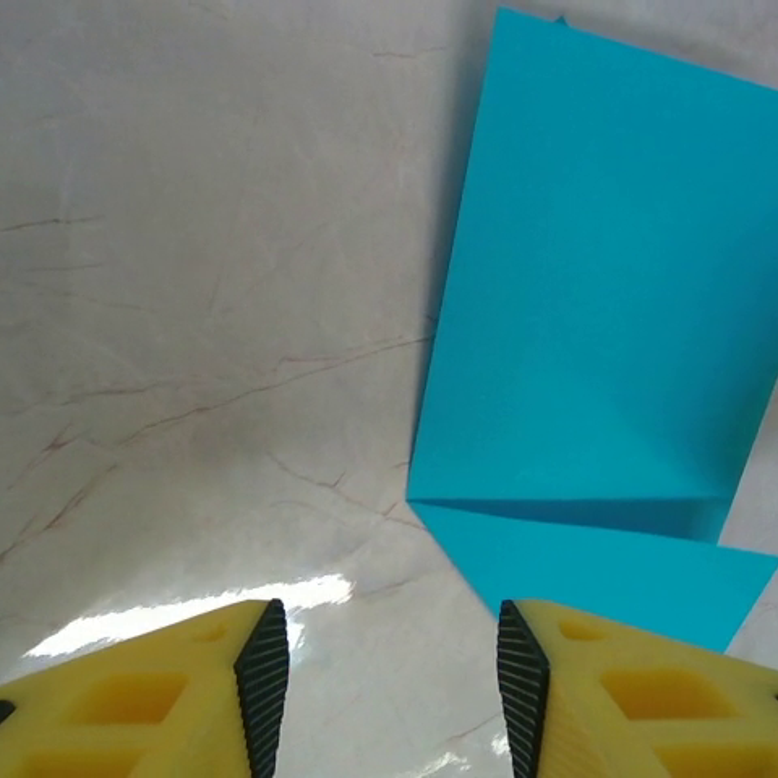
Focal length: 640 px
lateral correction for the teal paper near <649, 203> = right
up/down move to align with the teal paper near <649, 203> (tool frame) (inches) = 1.9 up
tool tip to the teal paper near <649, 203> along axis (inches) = 2.9
